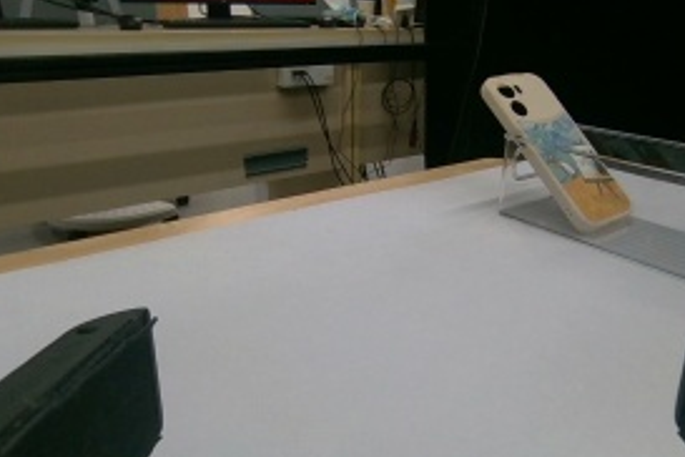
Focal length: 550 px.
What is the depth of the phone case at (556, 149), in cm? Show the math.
Physical size ≈ 16.9 cm
Edges: (504, 76), (611, 225)
Apparent size = √((611 − 504)² + (225 − 76)²) = 183 px
Depth = focal length × physical size ÷ apparent size = 550 × 16.9 ÷ 183 = 50.8 cm
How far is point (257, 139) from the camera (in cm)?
158.4
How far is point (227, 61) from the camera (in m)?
1.131
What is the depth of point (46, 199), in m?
1.330
